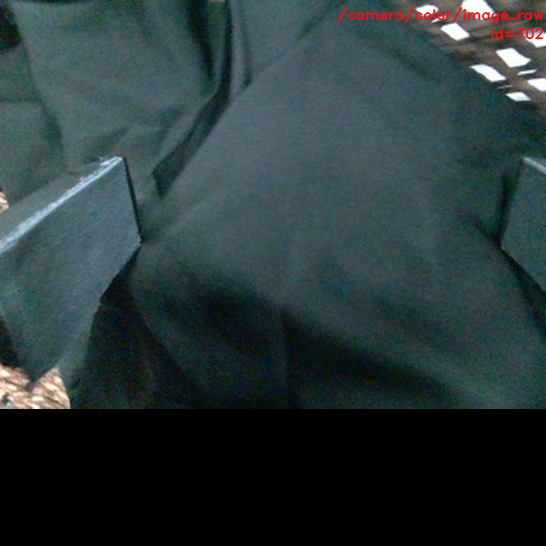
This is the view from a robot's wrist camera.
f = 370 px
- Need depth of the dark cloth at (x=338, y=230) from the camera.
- 102 millimeters
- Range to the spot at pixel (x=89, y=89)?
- 110 millimeters
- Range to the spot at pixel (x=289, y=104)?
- 129 millimeters
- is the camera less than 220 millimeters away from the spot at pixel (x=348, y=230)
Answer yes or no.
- yes
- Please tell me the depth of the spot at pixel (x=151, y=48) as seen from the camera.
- 115 millimeters
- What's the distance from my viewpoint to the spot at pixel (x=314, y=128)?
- 128 millimeters
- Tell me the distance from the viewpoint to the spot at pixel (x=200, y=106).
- 112 millimeters
